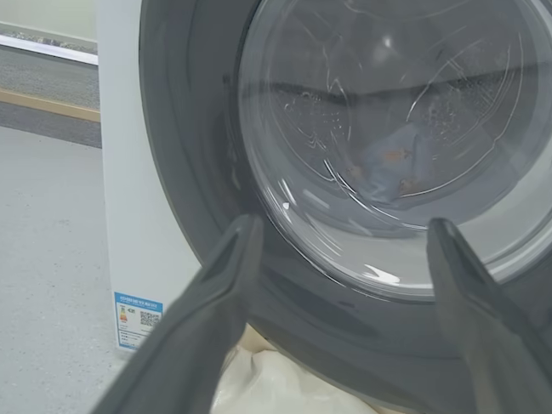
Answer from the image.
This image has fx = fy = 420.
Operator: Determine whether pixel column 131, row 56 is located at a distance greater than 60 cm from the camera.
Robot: No
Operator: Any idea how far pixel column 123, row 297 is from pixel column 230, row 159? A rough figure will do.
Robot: I get 29 cm.
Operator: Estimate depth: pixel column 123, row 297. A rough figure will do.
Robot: Approximately 62 cm.
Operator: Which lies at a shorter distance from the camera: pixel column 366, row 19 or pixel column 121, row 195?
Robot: That's pixel column 366, row 19.
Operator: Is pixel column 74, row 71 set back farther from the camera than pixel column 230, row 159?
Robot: Yes
